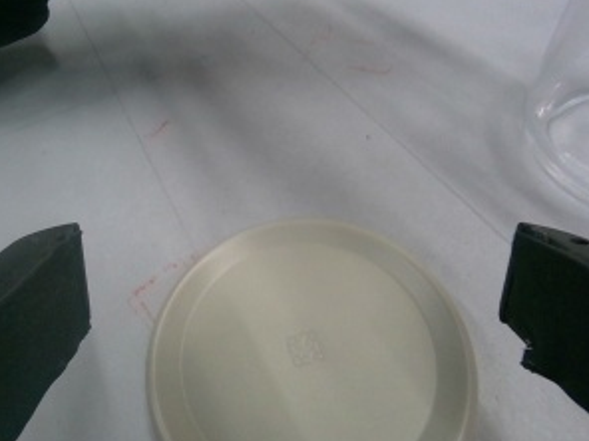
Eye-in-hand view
> Is the lid at (x=313, y=338) at a shallower depth than point (x=512, y=302)?
no
> Who is nearer to the camera, point (x=207, y=110) or point (x=140, y=213)?
point (x=140, y=213)
> Tell which is farther away: point (x=496, y=28) or point (x=235, y=279).
point (x=496, y=28)
> Tell me how far into the scene point (x=54, y=70) sits, measured from the camera. In cm, please.
22.3 centimetres
> Could you work out the distance between point (x=207, y=110) and the lid at (x=313, y=338) (cm)?
12.6 centimetres
> Camera distance of point (x=554, y=233) (cm)?
8.7 centimetres
> Give the 3D distance separating point (x=140, y=213) and point (x=512, y=302). In cm, please.
12.7 centimetres
